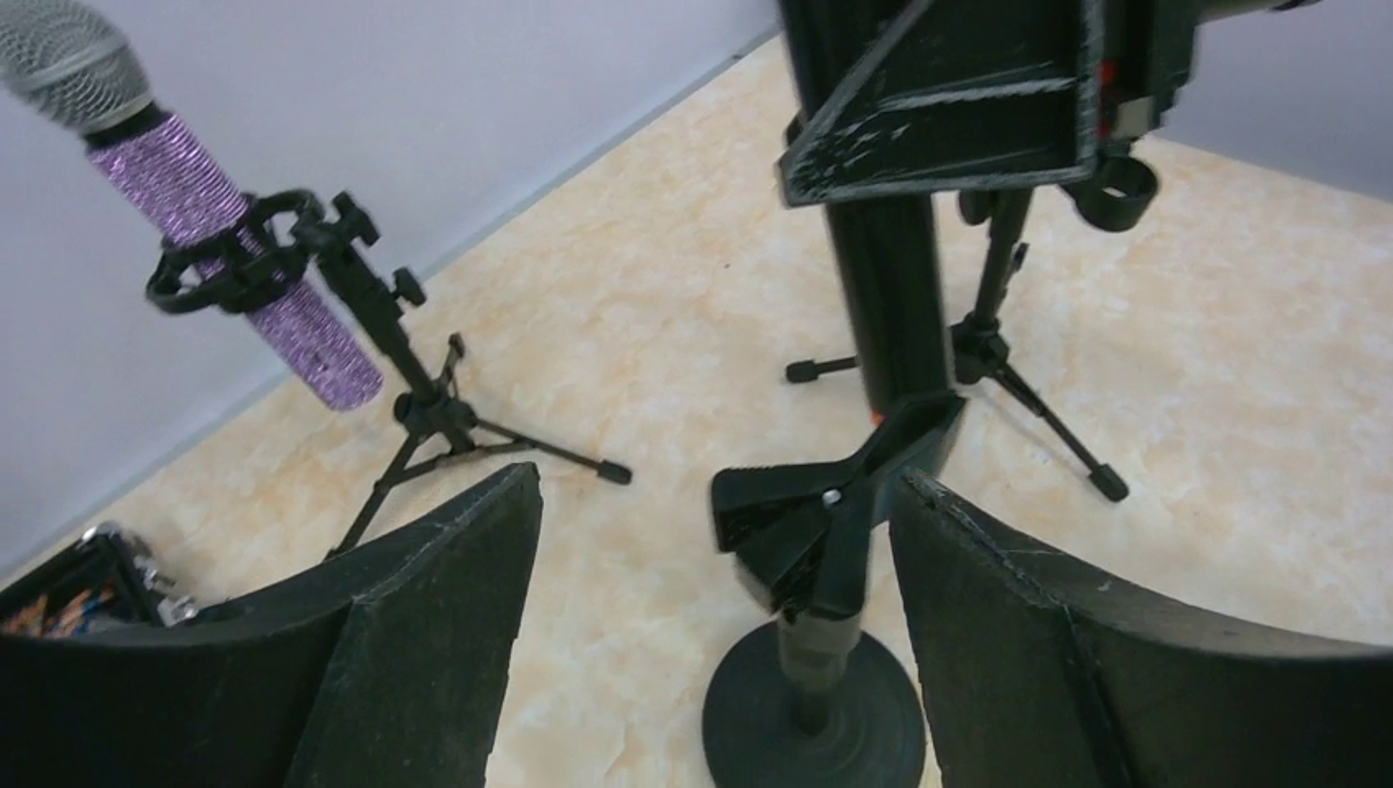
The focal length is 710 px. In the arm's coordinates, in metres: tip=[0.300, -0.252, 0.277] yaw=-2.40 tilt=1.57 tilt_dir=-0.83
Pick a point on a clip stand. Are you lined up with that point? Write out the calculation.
Clip stand: at (810, 713)
Spot straight below the gripper: (730, 574)
Error right in the picture ~ 0.017 m
Error up in the picture ~ 0.017 m, ignoring height (the point only appears below the landing spot because of the viewpoint)
Picture right, in the arm's axes = (cos(yaw), sin(yaw)) = (cos(-2.40), sin(-2.40)) = (-0.737, -0.675)
Picture up, in the arm's axes = (-sin(yaw), cos(yaw)) = (0.675, -0.737)
Move = error right * picture right + error up * picture up = 0.017 * (-0.737, -0.675) + 0.017 * (0.675, -0.737) = (-0.001, -0.024) m
New position = tip + move = (0.300, -0.252) + (-0.001, -0.024) = (0.299, -0.276) m
Length of the move = sqrt((-0.001)**2 + (-0.024)**2) = 0.024 m
Lined up (within 0.02 m)? 0.024 >= 0.02, so no
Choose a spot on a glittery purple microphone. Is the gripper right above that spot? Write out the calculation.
Glittery purple microphone: at (69, 69)
Spot straight below the gripper: (730, 574)
Error right in the picture ~ -0.262 m
Error up in the picture ~ 0.209 m
Picture right, in the arm's axes = (cos(yaw), sin(yaw)) = (cos(-2.40), sin(-2.40)) = (-0.737, -0.675)
Picture up, in the arm's axes = (-sin(yaw), cos(yaw)) = (0.675, -0.737)
Move = error right * picture right + error up * picture up = -0.262 * (-0.737, -0.675) + 0.209 * (0.675, -0.737) = (0.334, 0.023) m
New position = tip + move = (0.300, -0.252) + (0.334, 0.023) = (0.634, -0.229) m
Length of the move = sqrt(0.334**2 + 0.023**2) = 0.335 m
Lined up (within 0.02 m)? 0.335 >= 0.02, so no
